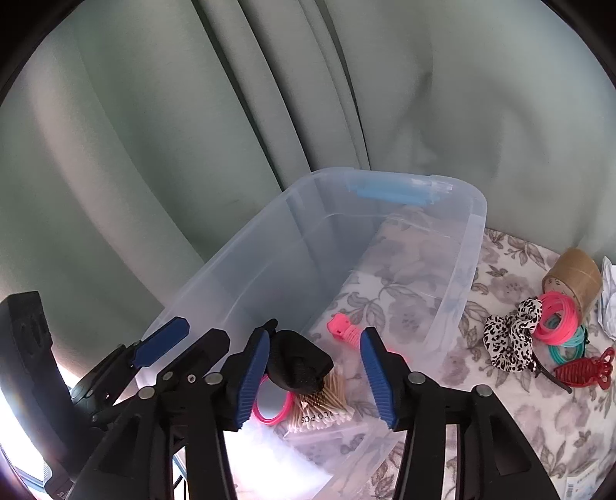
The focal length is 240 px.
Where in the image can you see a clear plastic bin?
[474, 215]

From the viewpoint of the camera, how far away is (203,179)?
208 millimetres

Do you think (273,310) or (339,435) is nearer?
(339,435)

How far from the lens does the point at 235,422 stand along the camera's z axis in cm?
6.0

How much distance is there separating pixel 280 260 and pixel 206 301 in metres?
0.092

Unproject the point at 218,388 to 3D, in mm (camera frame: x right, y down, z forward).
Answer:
(-32, 42, 68)

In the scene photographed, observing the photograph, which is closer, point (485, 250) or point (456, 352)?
point (456, 352)

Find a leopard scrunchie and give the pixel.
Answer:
[508, 339]

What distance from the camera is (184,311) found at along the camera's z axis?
0.588 ft

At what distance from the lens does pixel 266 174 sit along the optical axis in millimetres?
251

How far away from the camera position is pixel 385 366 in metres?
0.082

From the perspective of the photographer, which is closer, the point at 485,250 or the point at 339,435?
the point at 339,435

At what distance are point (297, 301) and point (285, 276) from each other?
4.1cm

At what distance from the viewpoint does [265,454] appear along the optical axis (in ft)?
0.664

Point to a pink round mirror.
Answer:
(272, 404)

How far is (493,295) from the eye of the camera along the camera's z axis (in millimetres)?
239

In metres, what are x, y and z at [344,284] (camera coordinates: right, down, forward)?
(0.046, 0.025, 0.335)

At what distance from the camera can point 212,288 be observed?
0.654 ft

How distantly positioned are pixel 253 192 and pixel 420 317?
9.66 inches

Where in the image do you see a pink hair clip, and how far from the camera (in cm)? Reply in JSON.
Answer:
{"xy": [345, 329], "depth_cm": 27.3}

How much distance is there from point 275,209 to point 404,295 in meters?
0.194
